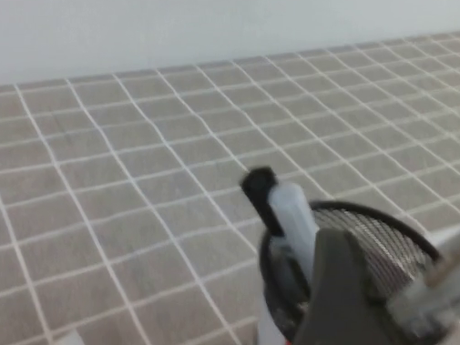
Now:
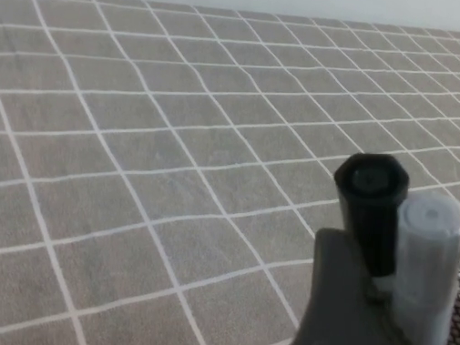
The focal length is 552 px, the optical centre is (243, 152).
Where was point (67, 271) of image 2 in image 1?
[121, 279]
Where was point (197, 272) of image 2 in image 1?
[212, 268]
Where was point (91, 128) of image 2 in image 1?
[126, 178]
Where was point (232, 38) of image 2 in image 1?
[229, 84]
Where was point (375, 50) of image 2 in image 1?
[356, 68]
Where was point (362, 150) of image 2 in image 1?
[341, 157]
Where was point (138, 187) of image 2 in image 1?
[163, 215]
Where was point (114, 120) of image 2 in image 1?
[143, 169]
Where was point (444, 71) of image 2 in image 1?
[421, 74]
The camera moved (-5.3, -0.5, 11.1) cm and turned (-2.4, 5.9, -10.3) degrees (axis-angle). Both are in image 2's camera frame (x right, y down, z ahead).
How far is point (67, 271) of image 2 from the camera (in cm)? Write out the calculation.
Match in image 1: (121, 279)
Lens distortion: small
With the camera's turn undone = (121, 279) rotated by (2.4, -5.9, 10.3) degrees = (42, 229)
Disparity in y = 229 - 271 = -42 px
Pixels from centre = 229 - 152 = 77 px
Depth = (focal length * move down - pixels from centre * move ahead) / disparity = (552 * (-0.5) - 77 * 11.1) / (-42) = (-276 - 854.7) / (-42) = -1130.7 / (-42) = 26.9 cm
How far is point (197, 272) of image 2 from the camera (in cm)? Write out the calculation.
Match in image 1: (212, 268)
Lens distortion: small
With the camera's turn undone = (212, 268) rotated by (2.4, -5.9, 10.3) degrees = (137, 233)
Disparity in x = 137 - 197 = -60 px
Pixels from centre = 137 - 243 = -106 px
Depth = (focal length * move right - pixels from centre * move ahead) / disparity = (552 * (-5.3) - (-106) * 11.1) / (-60) = (-2925.6 - (-1176.6)) / (-60) = -1749 / (-60) = 29.1 cm
